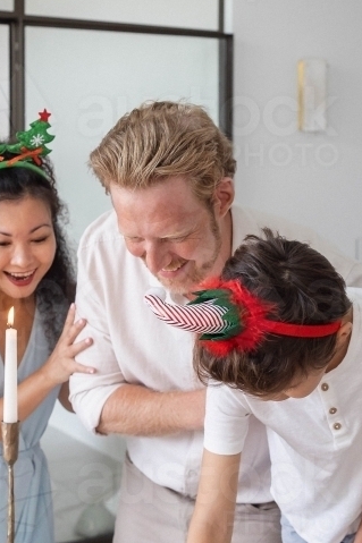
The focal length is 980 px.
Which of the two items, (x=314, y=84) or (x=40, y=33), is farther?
(x=314, y=84)

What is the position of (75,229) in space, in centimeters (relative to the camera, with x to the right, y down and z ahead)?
(-35, -14, 326)

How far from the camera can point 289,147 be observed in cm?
401

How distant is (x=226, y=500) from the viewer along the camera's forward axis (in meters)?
1.39

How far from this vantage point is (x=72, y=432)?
337cm

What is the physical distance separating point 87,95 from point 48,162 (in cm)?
130

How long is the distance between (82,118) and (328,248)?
1.64 m

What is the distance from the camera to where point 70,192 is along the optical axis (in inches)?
128

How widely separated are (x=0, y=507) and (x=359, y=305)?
3.13ft

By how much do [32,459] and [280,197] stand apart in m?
2.12

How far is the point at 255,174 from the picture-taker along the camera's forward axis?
12.8 ft

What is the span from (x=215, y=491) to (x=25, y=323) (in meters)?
0.80

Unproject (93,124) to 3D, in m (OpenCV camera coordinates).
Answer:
(-0.29, -0.49, 3.35)

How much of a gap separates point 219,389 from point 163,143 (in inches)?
15.9

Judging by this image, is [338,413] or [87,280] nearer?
[338,413]

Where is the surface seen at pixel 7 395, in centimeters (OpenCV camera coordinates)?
(-20, 14, 112)

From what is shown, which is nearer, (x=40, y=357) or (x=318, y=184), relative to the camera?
(x=40, y=357)

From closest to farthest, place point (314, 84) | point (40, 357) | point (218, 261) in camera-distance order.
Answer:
point (218, 261) → point (40, 357) → point (314, 84)

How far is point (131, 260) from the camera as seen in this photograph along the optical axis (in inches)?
74.7

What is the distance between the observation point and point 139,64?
3500 millimetres

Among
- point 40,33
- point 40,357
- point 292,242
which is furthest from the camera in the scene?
point 40,33

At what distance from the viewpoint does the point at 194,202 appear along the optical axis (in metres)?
1.59

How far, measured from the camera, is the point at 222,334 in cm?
118
